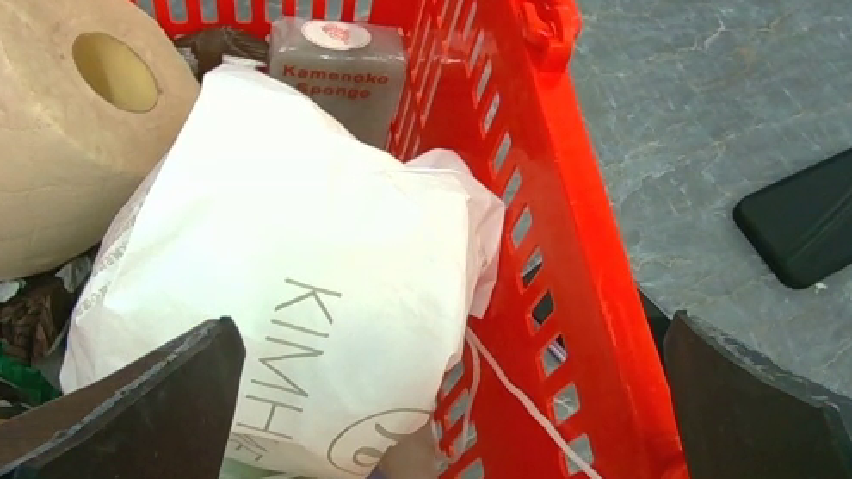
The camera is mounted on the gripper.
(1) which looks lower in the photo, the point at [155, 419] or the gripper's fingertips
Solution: the point at [155, 419]
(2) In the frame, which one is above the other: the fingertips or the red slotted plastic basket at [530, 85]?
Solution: the red slotted plastic basket at [530, 85]
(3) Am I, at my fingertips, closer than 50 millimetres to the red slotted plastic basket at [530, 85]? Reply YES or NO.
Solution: NO
